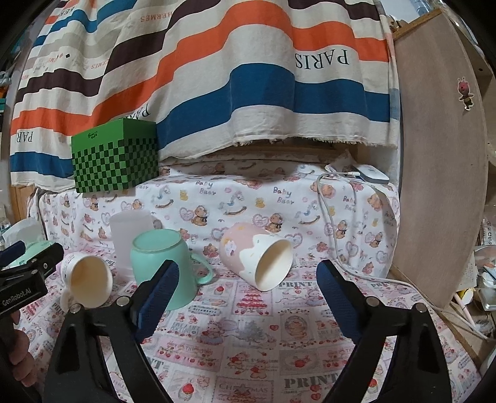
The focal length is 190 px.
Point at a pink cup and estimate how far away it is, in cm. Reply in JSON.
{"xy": [260, 256], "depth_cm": 23.3}
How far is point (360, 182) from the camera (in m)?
0.32
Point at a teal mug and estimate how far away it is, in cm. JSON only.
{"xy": [154, 246], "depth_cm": 21.1}
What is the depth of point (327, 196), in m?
0.31
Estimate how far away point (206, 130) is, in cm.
30.9
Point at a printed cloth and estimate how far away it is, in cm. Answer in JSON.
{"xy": [221, 73], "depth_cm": 25.9}
